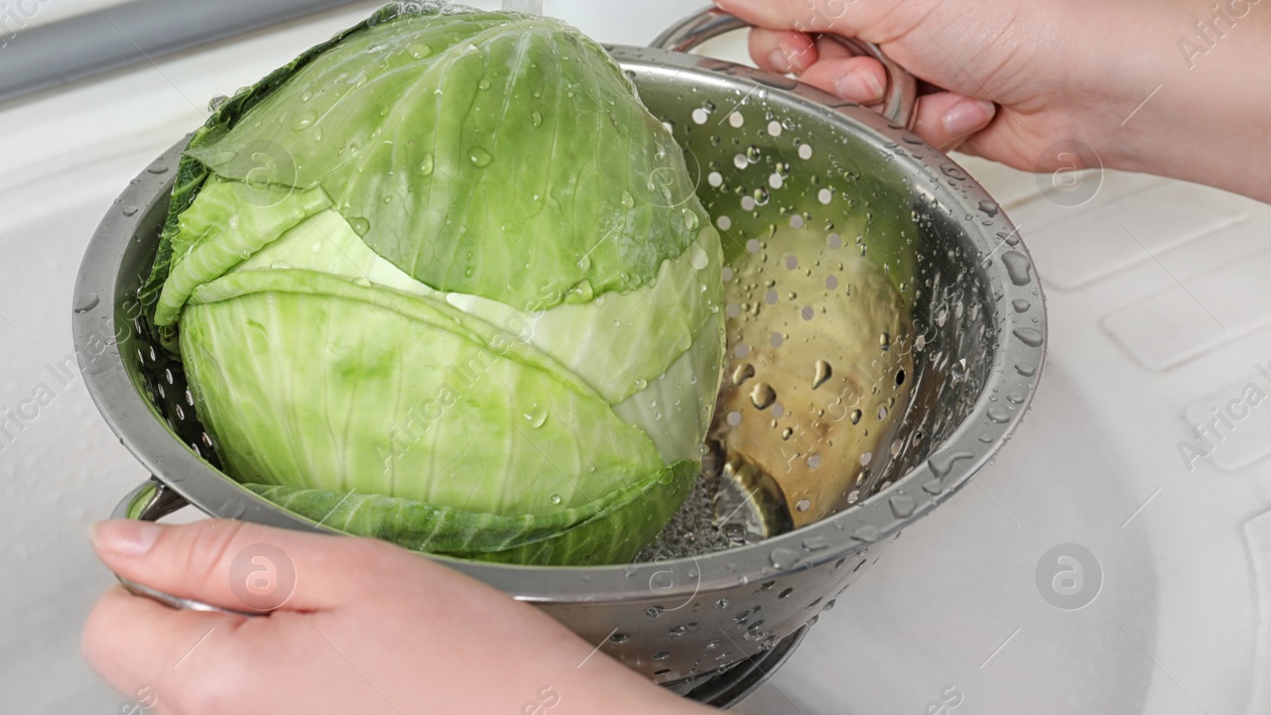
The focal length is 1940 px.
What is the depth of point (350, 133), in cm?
49.0
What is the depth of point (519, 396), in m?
0.487
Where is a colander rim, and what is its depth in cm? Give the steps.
Location: (686, 570)
Endpoints: (98, 400), (1041, 352)
Apparent size = √((1041 - 98)² + (400 - 352)²) = 944 px
True size ≈ 23.0 cm
Depth = focal length × true size / apparent size = 1940 × 23.0 / 944 = 47.3 cm
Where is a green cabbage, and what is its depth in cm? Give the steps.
Location: (448, 290)
Endpoints: (235, 97), (679, 499)
Apparent size = √((679 - 235)² + (499 - 97)²) = 599 px
True size ≈ 15.3 cm
Depth = focal length × true size / apparent size = 1940 × 15.3 / 599 = 49.6 cm
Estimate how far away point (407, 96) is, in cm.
49.1
